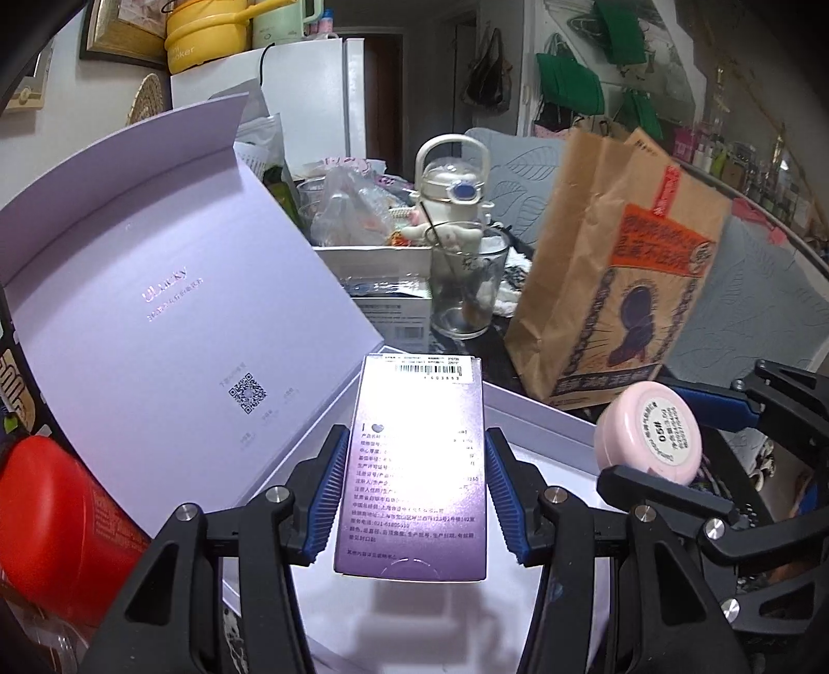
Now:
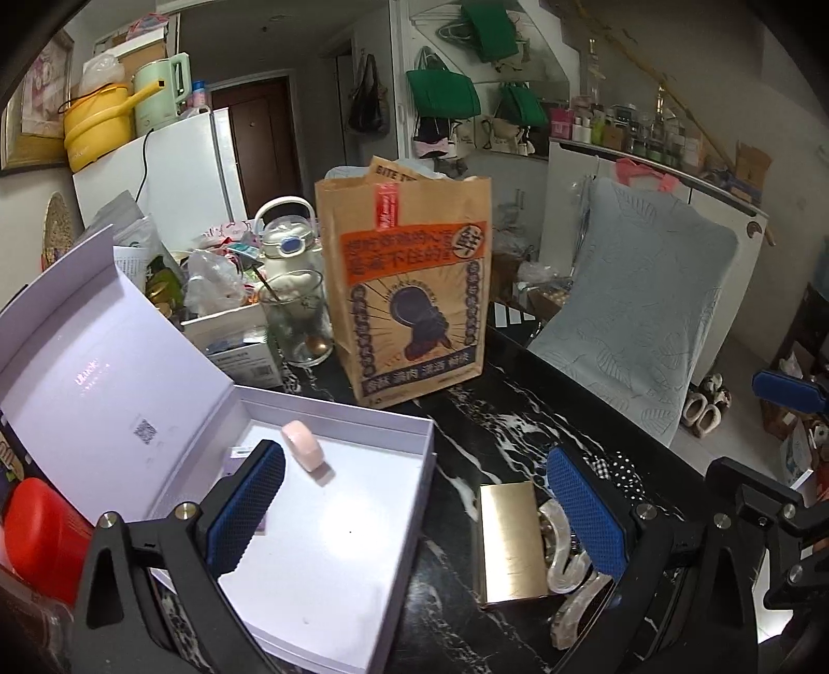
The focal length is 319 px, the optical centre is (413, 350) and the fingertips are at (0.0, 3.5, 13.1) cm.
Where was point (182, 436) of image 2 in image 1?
[303, 408]
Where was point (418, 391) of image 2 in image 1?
[594, 400]
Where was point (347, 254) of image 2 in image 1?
[622, 228]
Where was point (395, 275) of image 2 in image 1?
[642, 269]
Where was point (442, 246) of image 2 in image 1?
[685, 254]
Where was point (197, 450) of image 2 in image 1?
[320, 430]
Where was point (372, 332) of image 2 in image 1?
[596, 325]
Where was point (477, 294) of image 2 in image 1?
[683, 313]
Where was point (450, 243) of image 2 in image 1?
[690, 254]
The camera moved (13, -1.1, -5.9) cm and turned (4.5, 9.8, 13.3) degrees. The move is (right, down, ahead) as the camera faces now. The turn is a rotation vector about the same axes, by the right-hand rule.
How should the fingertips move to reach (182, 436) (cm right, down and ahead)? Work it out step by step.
Same point in image 1: (303, 408)
Lens distortion: too large to triangulate
Depth by eye: about 23.7 cm
Right of the camera: about -22.0 cm
Down from the camera: about 8.2 cm
Offset = (right, down, depth) - fingertips = (-22.0, 8.2, 23.7) - (0.0, 3.5, 13.1) = (-22.0, 4.7, 10.6) cm
If I closed now, would that point be between the fingertips? no
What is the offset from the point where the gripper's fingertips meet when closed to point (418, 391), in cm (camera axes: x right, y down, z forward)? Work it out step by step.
Same point in image 1: (594, 400)
Lens distortion: too large to triangulate
Depth by eye: about 35.3 cm
Right of the camera = (x - centre x) * depth / focal length = (418 - 413) * 35.3 / 319 = 0.6 cm
Down from the camera = (y - centre y) * depth / focal length = (391 - 350) * 35.3 / 319 = 4.5 cm
Offset = (right, down, depth) - fingertips = (0.6, 4.5, 35.3) - (0.0, 3.5, 13.1) = (0.6, 1.0, 22.2) cm
If I closed now, would that point be between the fingertips? no
